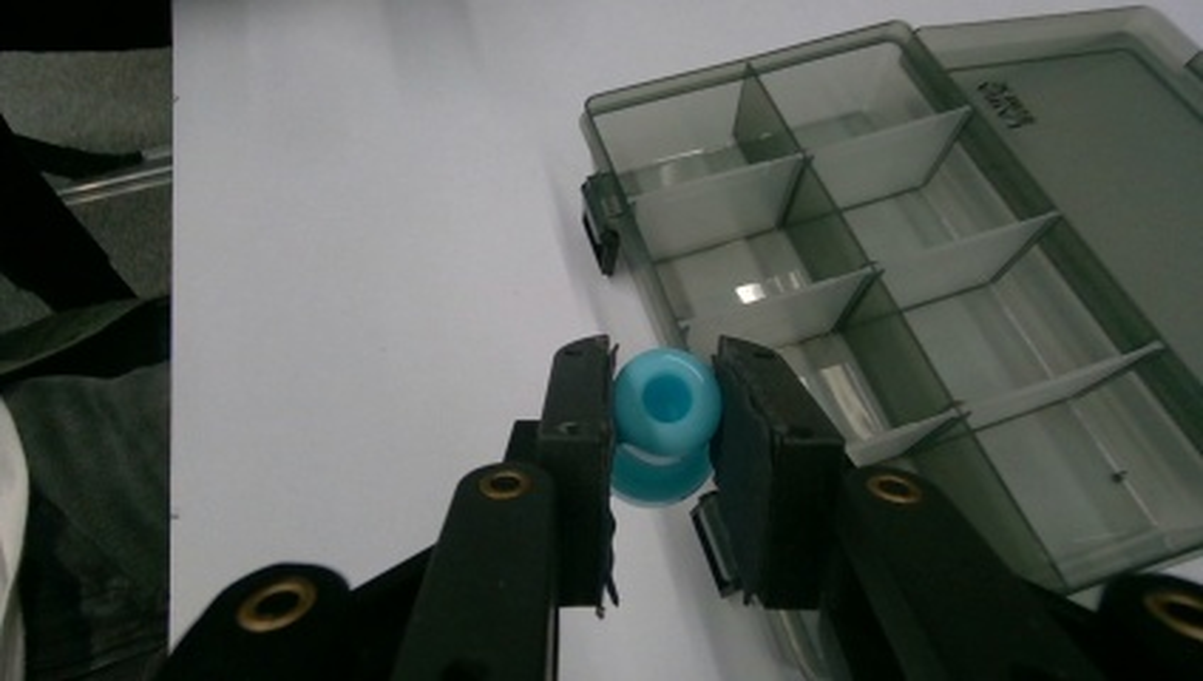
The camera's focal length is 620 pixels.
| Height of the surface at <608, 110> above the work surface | 3.9 cm |
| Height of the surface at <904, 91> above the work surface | 2.3 cm |
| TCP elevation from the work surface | 9.9 cm |
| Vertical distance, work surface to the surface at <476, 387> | 0.0 cm |
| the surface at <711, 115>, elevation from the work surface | 2.3 cm |
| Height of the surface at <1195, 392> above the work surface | 4.0 cm |
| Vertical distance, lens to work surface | 20.3 cm |
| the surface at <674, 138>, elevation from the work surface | 1.5 cm |
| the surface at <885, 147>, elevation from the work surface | 3.4 cm |
